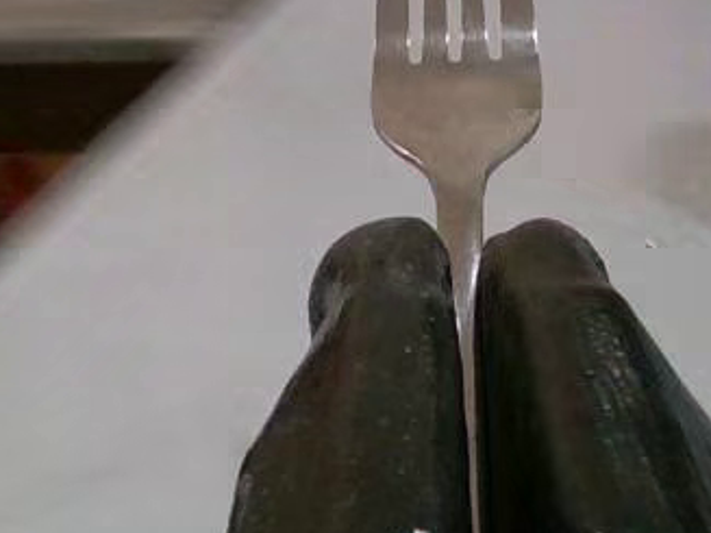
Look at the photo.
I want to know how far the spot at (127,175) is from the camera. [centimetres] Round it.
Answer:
around 33 cm
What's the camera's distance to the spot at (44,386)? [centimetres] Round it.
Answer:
around 24 cm
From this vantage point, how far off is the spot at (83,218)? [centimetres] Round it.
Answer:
around 31 cm
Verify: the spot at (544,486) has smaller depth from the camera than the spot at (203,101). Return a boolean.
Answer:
true
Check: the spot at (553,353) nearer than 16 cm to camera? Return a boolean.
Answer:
true
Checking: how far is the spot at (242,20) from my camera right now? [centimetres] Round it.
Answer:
around 47 cm
